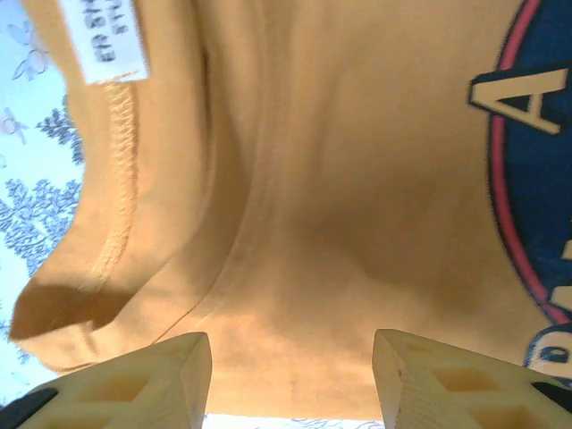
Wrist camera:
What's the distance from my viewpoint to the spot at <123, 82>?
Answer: 0.098 m
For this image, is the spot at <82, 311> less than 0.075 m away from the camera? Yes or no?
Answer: no
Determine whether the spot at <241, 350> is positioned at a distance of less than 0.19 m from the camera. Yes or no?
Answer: yes
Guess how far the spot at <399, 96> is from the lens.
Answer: 0.102 m
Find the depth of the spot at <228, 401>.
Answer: 0.134 m
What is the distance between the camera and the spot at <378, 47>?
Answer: 0.100 m
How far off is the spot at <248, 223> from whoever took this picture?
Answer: 0.115 m
